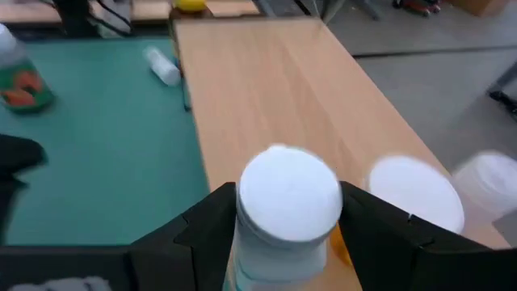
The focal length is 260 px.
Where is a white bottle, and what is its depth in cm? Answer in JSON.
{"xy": [289, 200], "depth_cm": 9.2}
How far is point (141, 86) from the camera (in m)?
0.443
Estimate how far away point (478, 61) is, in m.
2.415
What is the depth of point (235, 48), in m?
0.292
